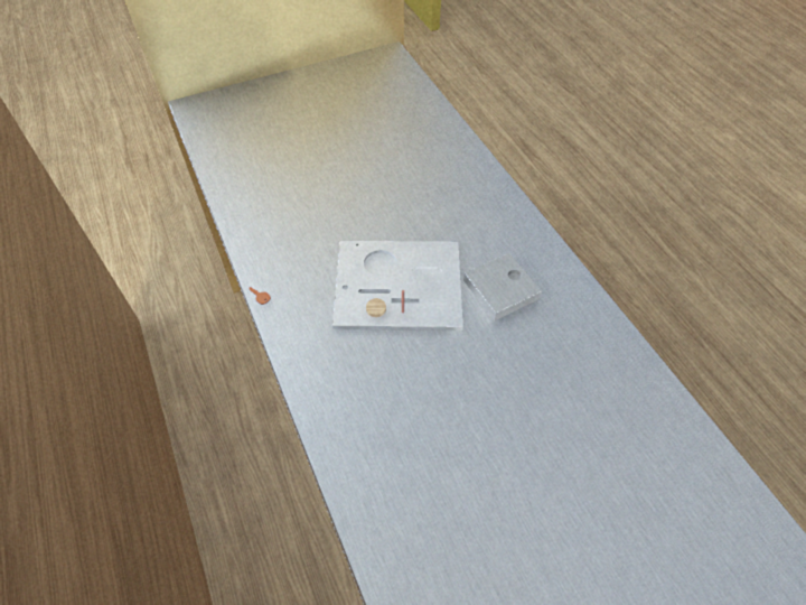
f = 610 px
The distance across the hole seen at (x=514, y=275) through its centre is 2 cm.
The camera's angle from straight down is 36°.
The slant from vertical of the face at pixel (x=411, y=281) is 90°.
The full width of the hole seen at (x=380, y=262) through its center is 5 cm.
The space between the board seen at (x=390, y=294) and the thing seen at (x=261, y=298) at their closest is 10 cm.
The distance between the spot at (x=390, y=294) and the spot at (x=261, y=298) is 20 cm.
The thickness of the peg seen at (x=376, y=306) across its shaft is 3 cm.
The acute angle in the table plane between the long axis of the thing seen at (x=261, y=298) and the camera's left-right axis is 41°.
